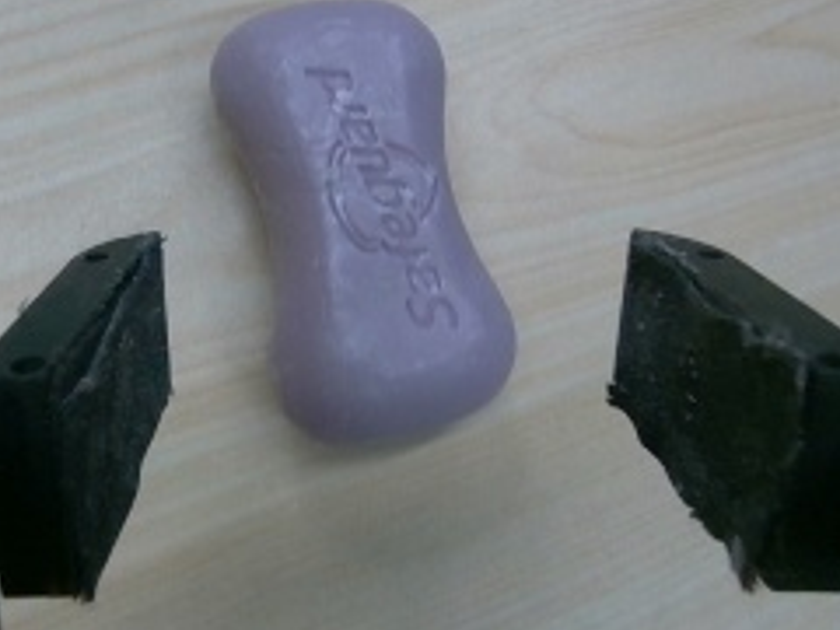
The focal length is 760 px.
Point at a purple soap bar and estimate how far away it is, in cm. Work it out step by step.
Position in the image: (393, 334)
Edge pixels: (302, 4), (416, 433)
Apparent size = sqrt((416 - 302)^2 + (433 - 4)^2) = 444 px
Physical size ≈ 9.3 cm
Depth = focal length * physical size / apparent size = 760 * 9.3 / 444 = 15.9 cm
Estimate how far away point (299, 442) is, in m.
0.168
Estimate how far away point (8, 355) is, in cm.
7.1
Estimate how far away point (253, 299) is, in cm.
17.3
